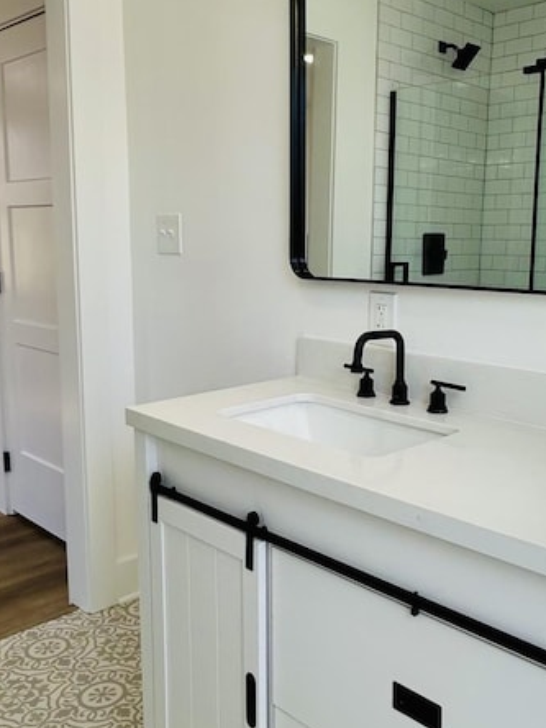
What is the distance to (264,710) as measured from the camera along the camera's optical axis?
140cm

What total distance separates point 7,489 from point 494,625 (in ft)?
9.90

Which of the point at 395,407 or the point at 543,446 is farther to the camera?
the point at 395,407

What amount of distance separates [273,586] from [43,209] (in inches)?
85.5

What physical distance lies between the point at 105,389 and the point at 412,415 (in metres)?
1.33

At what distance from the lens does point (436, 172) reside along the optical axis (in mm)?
1578

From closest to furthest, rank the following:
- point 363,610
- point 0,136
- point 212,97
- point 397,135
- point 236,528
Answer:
point 363,610, point 236,528, point 397,135, point 212,97, point 0,136

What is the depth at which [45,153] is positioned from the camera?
2.95 meters

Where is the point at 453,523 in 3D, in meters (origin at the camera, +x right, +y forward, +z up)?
(0.25, 0.96, -0.21)

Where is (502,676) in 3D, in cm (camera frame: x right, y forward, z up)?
(31, 97, -42)

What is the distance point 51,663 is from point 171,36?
1990mm

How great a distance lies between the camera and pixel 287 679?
1.34m

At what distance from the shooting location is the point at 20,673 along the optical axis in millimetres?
2320

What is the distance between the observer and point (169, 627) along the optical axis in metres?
1.62

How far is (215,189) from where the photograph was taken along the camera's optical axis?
2.16m

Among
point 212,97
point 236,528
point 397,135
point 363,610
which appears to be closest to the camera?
point 363,610

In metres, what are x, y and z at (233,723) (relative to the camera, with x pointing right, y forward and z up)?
(-0.07, 1.48, -0.71)

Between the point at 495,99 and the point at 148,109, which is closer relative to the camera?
the point at 495,99

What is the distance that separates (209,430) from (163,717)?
0.73 metres

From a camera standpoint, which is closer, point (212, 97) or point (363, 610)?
point (363, 610)

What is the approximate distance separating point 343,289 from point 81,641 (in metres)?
1.50

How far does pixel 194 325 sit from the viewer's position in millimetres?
2315

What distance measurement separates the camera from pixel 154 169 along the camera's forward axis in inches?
94.2
